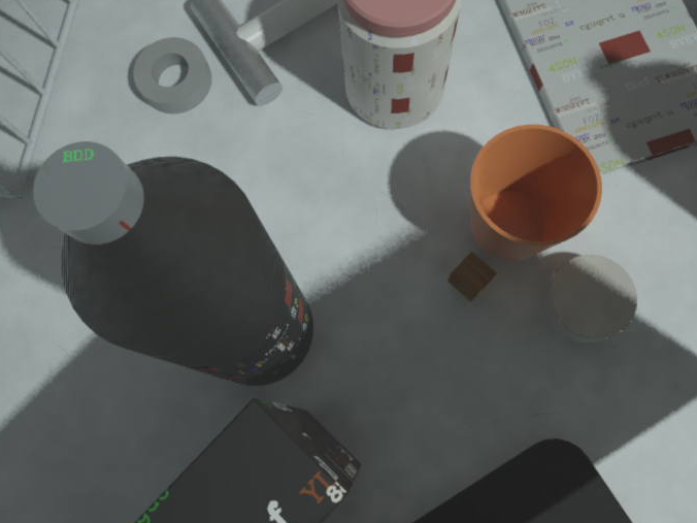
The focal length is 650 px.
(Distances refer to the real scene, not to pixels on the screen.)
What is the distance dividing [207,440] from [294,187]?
210 millimetres

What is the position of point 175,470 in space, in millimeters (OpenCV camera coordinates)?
(-128, 155, 480)

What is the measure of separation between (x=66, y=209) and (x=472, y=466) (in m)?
0.364

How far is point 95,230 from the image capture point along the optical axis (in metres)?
0.202

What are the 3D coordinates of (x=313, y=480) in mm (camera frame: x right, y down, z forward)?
(-14, 90, 268)

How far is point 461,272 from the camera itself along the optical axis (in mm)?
479

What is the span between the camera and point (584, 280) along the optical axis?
18.79 inches

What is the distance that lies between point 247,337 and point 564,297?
262 millimetres

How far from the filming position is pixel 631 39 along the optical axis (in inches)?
21.18

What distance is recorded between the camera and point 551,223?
0.497 metres

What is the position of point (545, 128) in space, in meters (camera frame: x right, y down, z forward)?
(0.133, -0.090, 0.437)

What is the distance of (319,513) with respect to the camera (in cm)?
26.5

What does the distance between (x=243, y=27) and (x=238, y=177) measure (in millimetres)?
129

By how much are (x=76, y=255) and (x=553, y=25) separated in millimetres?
457

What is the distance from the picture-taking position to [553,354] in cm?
48.9

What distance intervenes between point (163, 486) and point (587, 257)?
357mm

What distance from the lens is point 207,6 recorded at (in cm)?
54.7

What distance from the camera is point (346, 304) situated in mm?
505
